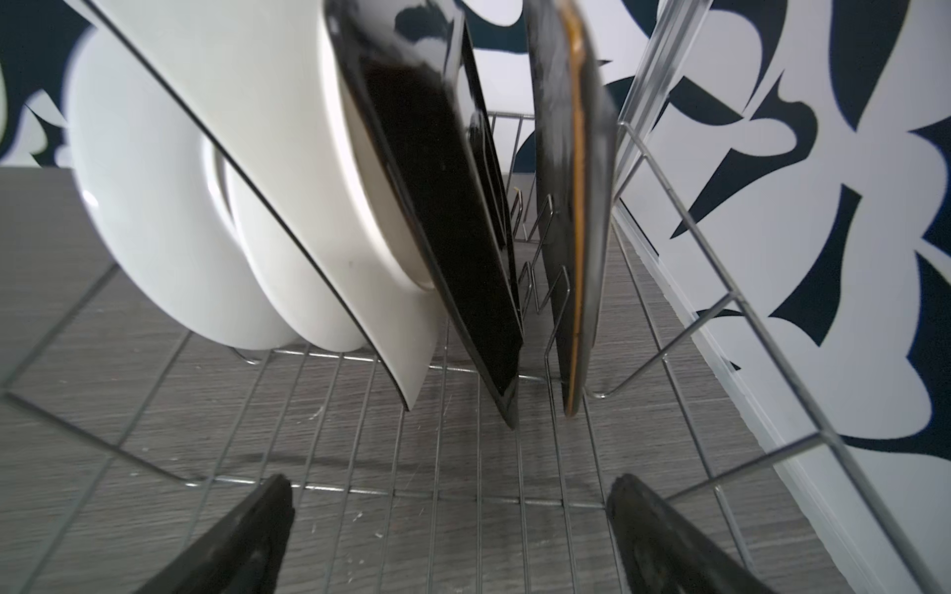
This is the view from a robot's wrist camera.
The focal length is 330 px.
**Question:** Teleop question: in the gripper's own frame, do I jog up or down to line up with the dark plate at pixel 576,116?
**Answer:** up

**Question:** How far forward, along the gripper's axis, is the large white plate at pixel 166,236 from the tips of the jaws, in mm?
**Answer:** 91

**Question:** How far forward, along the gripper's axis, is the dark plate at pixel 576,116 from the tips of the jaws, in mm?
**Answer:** 40

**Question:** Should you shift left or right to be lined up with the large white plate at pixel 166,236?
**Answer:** left

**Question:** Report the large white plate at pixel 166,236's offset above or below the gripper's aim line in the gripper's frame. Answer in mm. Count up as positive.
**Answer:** 43

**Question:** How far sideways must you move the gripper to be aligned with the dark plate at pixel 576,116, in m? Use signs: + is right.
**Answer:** 0.035

